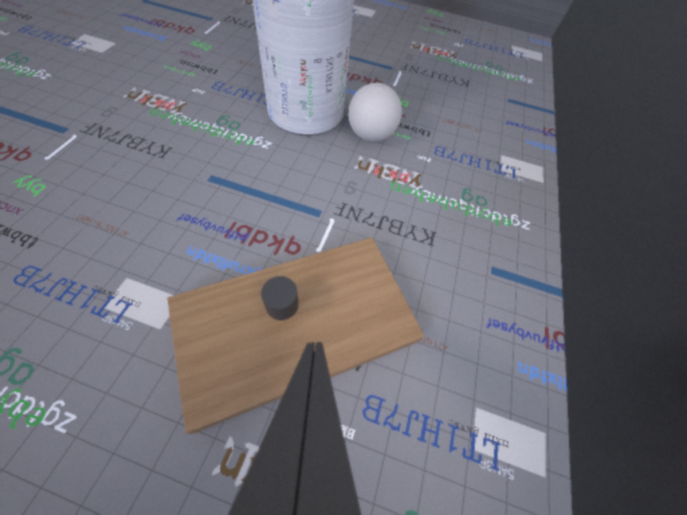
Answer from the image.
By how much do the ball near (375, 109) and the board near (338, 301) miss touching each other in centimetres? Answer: roughly 9.3 cm
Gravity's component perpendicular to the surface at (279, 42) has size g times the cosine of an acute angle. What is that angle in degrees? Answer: roughly 90 degrees
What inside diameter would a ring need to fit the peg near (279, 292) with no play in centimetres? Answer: roughly 1.8 cm
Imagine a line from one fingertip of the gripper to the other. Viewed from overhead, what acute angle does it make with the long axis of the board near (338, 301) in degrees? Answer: roughly 21 degrees
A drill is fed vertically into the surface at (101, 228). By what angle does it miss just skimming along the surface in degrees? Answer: roughly 90 degrees
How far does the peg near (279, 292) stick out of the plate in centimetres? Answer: roughly 1.7 cm
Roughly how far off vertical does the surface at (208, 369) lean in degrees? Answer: roughly 90 degrees
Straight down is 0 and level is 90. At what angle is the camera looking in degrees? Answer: roughly 31 degrees
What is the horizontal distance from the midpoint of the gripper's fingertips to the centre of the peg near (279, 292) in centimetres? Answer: roughly 4.1 cm
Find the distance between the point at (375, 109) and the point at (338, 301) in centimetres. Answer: roughly 14.8 cm
